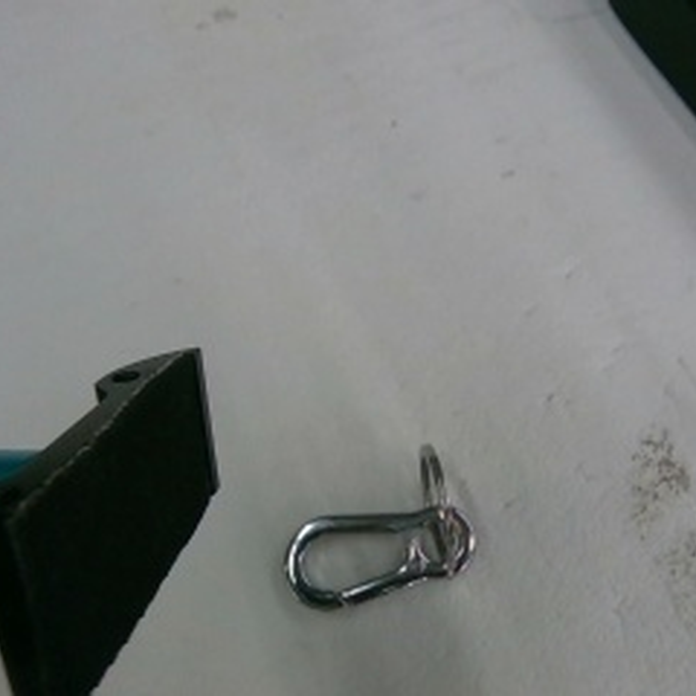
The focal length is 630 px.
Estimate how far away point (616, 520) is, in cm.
17.2
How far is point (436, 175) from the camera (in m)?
0.214
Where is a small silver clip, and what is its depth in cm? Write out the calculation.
Pixel: (439, 520)
Endpoints: (303, 600), (448, 504)
Size in pixels = sqrt((448 - 303)^2 + (600 - 504)^2) = 174 px
Actual size: about 4.4 cm
Distance = focal length * actual size / size in pixels = 630 * 4.4 / 174 = 15.9 cm
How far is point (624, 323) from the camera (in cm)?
19.6
